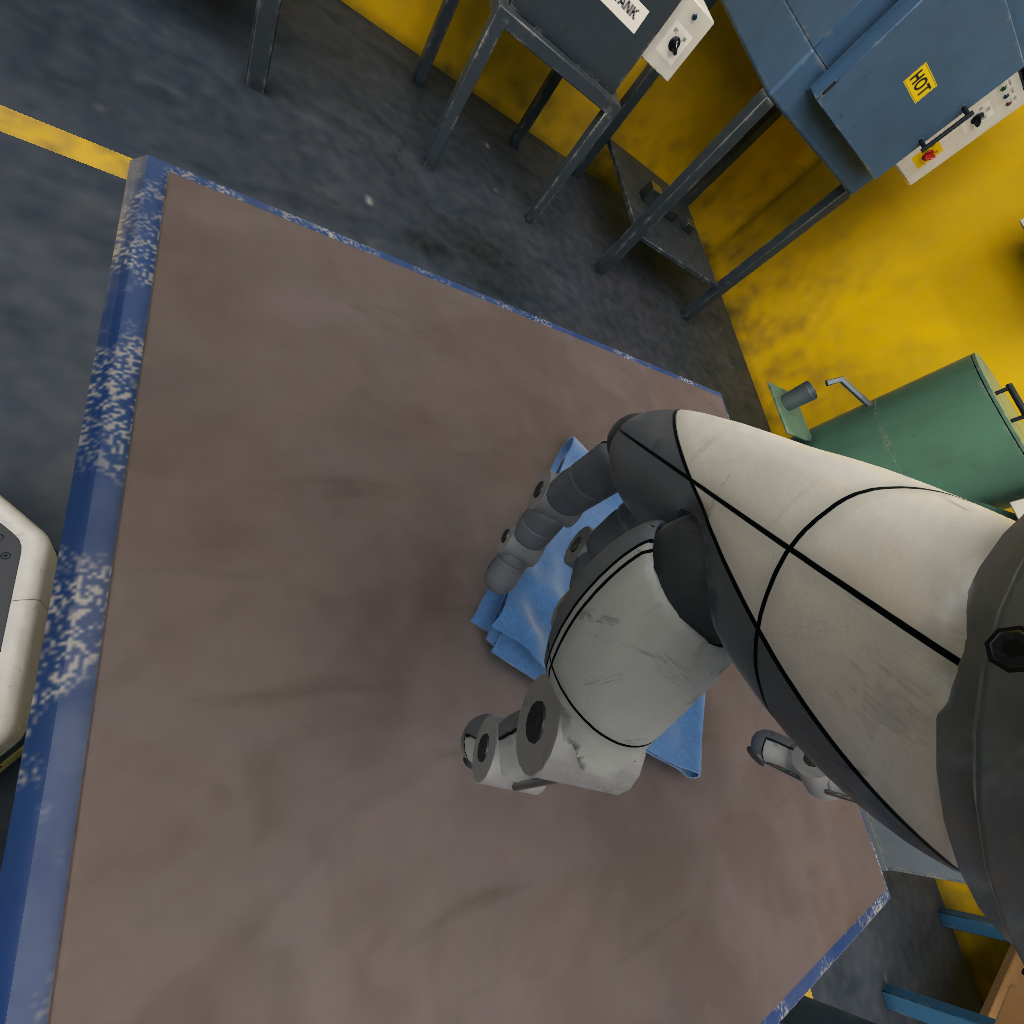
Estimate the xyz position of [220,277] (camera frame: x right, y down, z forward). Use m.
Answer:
(-0.134, -0.108, 0.220)

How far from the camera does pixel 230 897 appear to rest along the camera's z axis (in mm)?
148

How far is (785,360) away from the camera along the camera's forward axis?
2671 mm

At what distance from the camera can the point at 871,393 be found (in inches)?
91.52

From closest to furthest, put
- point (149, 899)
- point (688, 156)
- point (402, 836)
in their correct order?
point (149, 899) < point (402, 836) < point (688, 156)

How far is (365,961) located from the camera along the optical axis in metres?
0.16

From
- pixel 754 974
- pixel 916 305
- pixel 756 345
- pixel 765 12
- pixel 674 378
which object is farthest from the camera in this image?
pixel 756 345

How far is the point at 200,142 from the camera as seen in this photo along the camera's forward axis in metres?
1.19

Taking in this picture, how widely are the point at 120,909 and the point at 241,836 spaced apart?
0.03 meters

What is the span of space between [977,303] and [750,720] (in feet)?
8.88

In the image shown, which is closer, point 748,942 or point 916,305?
point 748,942

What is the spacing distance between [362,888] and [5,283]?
1.22m

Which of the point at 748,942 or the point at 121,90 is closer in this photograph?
the point at 748,942

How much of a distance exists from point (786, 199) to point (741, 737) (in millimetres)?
3422

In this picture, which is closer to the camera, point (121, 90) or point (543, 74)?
point (121, 90)

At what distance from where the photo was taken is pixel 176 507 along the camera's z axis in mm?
177

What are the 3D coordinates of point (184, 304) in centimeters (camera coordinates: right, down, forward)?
(-14.1, -8.9, 20.6)

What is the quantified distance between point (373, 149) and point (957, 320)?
8.157 ft

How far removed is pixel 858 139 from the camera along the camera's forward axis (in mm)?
1665

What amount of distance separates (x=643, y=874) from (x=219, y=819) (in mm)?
198

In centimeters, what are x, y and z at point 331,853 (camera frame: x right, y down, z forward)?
(-6.3, 12.0, 16.7)

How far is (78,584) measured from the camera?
15.6 cm

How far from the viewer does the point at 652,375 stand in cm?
42.7
